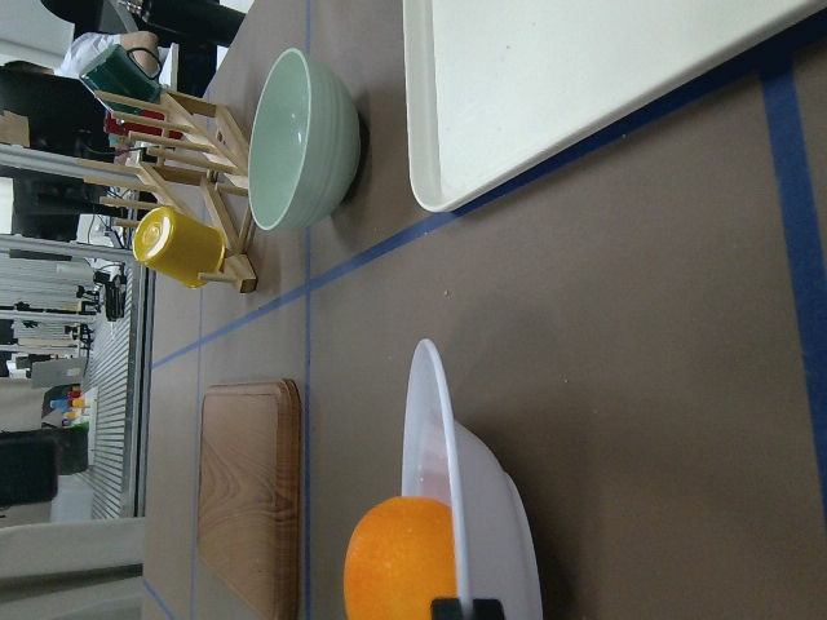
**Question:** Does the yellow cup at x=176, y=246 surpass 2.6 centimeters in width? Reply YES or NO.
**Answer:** YES

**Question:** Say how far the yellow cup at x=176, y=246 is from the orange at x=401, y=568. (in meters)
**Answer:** 0.479 meters

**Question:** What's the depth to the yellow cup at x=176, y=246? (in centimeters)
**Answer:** 61.8 centimeters

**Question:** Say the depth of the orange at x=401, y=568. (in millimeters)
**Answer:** 242 millimeters

